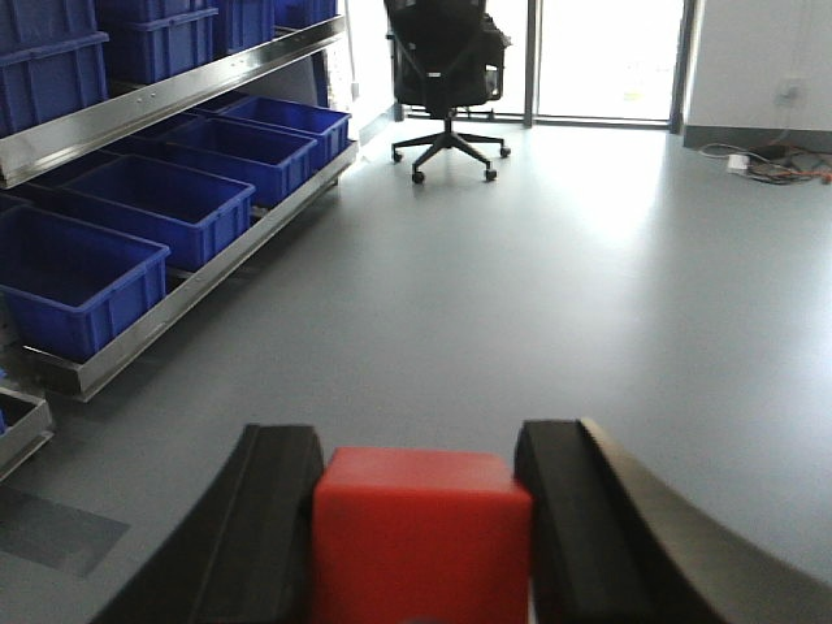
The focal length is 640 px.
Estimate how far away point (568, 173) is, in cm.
318.7
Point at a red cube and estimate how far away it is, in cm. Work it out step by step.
Location: (423, 536)
Edge pixels: (311, 535), (529, 535)
Span in pixels = 529 - 311 = 218 px
True span ≈ 3.2 cm
Distance from the camera = focal length * true span / span in pixels = 640 * 3.2 / 218 = 9.4 cm
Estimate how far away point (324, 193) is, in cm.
309.8
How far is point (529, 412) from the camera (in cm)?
164.0
